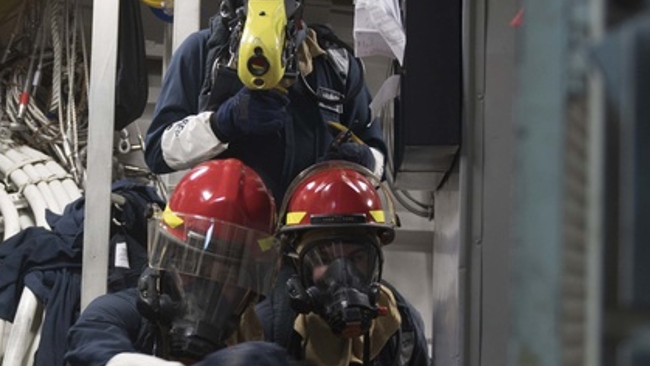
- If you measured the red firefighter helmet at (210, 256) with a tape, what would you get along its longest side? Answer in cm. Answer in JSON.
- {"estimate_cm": 40}
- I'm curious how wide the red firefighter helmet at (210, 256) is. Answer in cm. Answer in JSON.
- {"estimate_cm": 26}
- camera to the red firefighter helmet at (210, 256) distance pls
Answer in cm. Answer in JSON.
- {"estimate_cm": 225}
